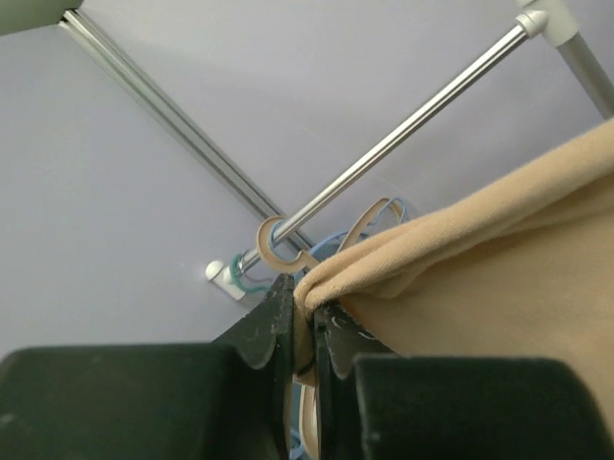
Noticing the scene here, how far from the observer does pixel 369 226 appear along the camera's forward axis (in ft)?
2.239

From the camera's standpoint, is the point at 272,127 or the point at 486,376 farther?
the point at 272,127

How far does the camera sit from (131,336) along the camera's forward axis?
421 mm

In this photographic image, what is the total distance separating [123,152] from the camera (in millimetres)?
541

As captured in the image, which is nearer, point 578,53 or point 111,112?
point 578,53

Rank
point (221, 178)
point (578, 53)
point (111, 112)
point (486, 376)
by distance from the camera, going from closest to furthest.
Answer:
point (486, 376)
point (578, 53)
point (111, 112)
point (221, 178)

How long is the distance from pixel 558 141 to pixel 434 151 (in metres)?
0.183

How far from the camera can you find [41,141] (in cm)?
45.6

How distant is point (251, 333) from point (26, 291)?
38.2 centimetres

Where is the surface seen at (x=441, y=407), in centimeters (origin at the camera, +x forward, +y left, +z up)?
(3.0, -1.1, -1.4)

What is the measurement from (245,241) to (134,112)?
0.866 ft

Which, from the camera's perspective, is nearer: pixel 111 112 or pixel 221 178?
pixel 111 112

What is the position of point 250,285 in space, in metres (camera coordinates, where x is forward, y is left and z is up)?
(0.533, 0.078, -0.077)

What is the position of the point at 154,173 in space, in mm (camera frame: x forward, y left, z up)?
(566, 223, 83)

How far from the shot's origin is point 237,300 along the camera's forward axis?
545mm

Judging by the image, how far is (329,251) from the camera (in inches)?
24.17

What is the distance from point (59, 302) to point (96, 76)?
0.365 m

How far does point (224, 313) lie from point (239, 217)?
0.620ft

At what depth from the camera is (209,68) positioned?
1.941 ft

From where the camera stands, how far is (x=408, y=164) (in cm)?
62.9

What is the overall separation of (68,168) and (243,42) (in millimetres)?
297

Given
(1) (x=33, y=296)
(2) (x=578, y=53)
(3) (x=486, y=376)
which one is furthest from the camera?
(1) (x=33, y=296)

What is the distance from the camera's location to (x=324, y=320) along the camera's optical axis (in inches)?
3.90
